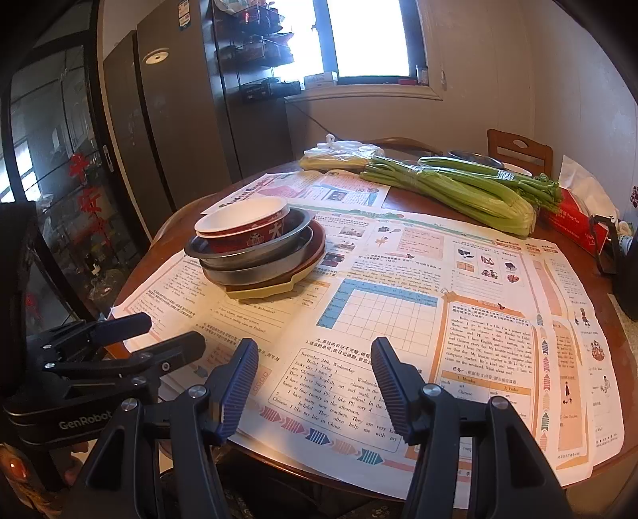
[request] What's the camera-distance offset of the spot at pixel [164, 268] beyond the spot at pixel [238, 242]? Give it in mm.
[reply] 113 mm
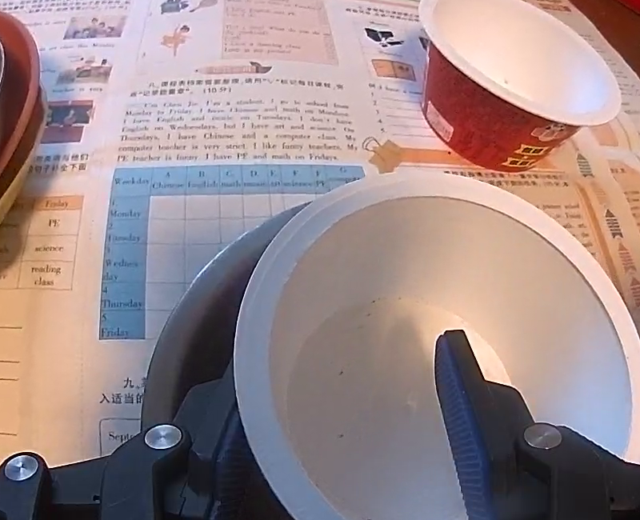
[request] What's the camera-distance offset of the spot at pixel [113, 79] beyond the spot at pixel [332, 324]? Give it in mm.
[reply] 64 mm
